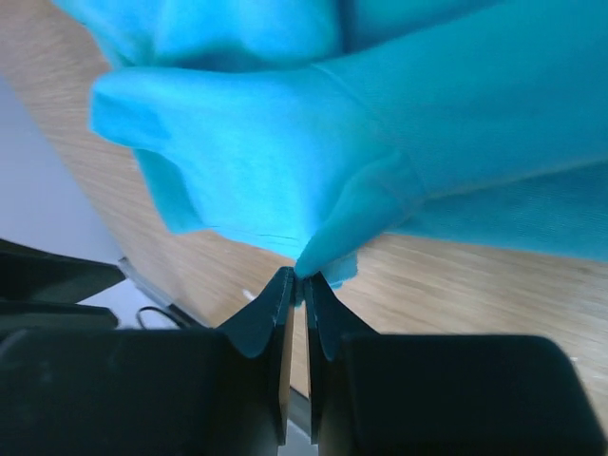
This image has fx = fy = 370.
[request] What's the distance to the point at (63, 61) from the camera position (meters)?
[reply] about 0.307 metres
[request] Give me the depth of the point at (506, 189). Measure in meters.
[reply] about 0.106 metres
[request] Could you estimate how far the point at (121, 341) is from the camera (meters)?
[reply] about 0.034 metres
